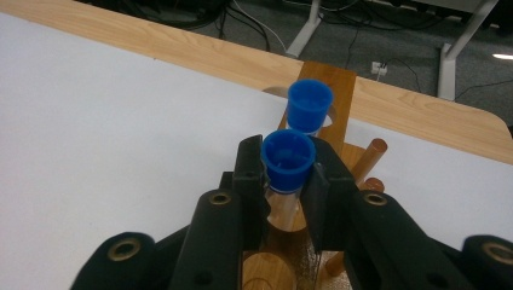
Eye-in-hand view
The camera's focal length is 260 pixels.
(1) How wide does the blue cap at pixel x=310, y=94 measure? A rough figure will do.
Solution: 1 cm.
